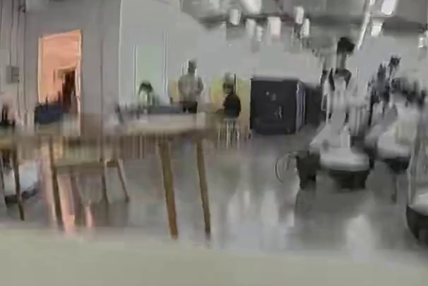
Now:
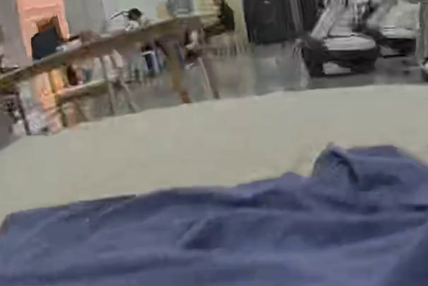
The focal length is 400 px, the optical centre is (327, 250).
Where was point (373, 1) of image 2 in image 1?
[373, 116]
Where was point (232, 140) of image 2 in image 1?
out of view
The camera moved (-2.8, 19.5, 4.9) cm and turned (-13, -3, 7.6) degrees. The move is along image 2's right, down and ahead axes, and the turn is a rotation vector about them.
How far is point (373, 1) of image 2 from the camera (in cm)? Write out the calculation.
Same point in image 1: (373, 116)
Lens distortion: too large to triangulate
Depth by eye ≈ 422.4 cm
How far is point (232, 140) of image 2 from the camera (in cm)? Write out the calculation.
Same point in image 1: out of view, so can't triangulate
Depth by eye ≈ 68.2 cm
